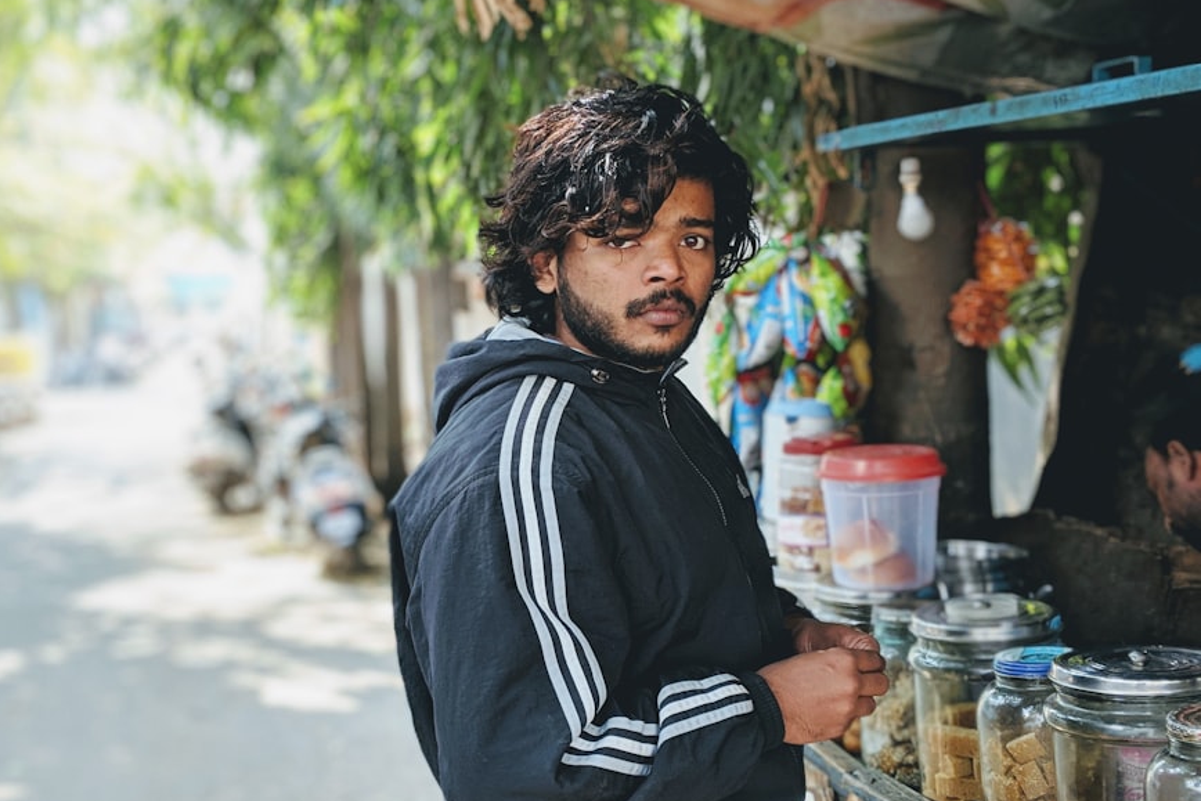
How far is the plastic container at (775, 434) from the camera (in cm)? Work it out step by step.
Edges: (780, 397), (771, 522)
Actual size ~ 28.5 cm
Size in the image = sqrt((780 - 771)**2 + (522 - 397)**2) = 125 px
Focal length ~ 1410 px
Depth = focal length * actual size / size in the image = 1410 * 28.5 / 125 = 321.5 cm
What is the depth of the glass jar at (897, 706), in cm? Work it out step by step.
Edges: (889, 601), (890, 776)
Actual size ~ 34.8 cm
Size in the image = sqrt((890 - 889)**2 + (776 - 601)**2) = 175 px
Depth = focal length * actual size / size in the image = 1410 * 34.8 / 175 = 280.4 cm
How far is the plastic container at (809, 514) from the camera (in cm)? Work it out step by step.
Edges: (822, 434), (793, 577)
Actual size ~ 31.9 cm
Size in the image = sqrt((822 - 793)**2 + (577 - 434)**2) = 146 px
Depth = focal length * actual size / size in the image = 1410 * 31.9 / 146 = 308.1 cm
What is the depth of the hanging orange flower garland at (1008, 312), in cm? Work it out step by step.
Edges: (1026, 223), (960, 344)
Actual size ~ 32.0 cm
Size in the image = sqrt((1026 - 960)**2 + (344 - 223)**2) = 138 px
Depth = focal length * actual size / size in the image = 1410 * 32.0 / 138 = 327.0 cm
